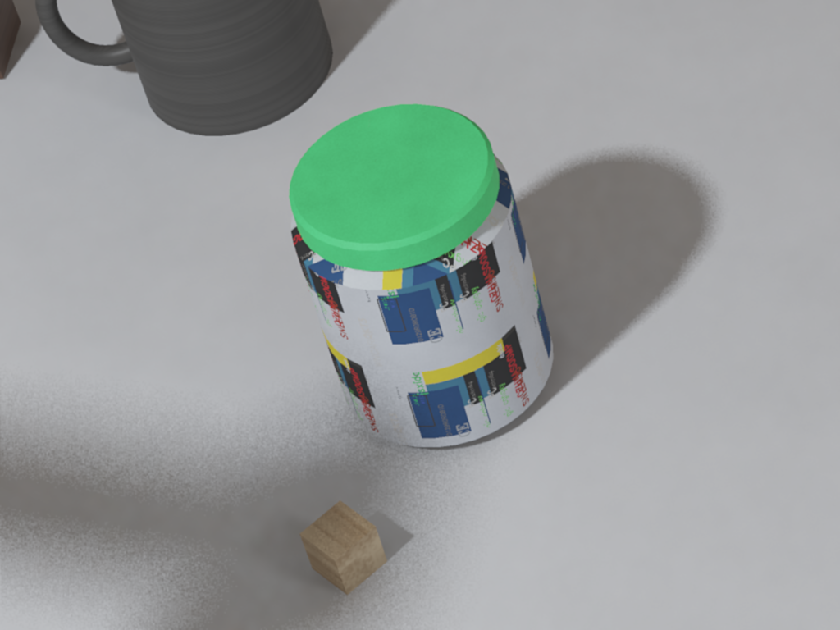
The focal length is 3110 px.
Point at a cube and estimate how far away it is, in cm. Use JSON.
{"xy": [344, 547], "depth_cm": 121.2}
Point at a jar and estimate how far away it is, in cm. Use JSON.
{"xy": [420, 275], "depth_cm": 119.5}
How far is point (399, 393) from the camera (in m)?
1.240
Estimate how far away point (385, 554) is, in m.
1.229
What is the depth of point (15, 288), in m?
1.389
